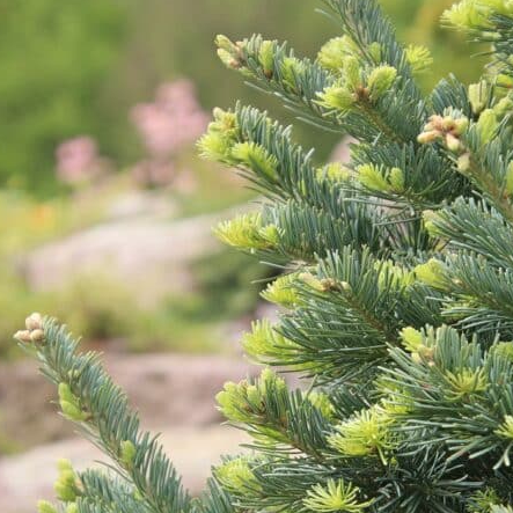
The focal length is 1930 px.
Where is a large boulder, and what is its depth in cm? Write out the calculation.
Pixel: (126, 255)
Edge pixels: (21, 269), (219, 244)
Apparent span = √((219 - 21)² + (269 - 244)²) = 200 px
Real span ≈ 47.9 cm
Distance = focal length · real span / apparent span = 1930 · 47.9 / 200 = 462.2 cm
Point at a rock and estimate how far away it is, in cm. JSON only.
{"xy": [134, 373], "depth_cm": 366.0}
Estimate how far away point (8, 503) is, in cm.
317.4
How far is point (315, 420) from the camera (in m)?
2.181
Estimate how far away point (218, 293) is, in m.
4.483
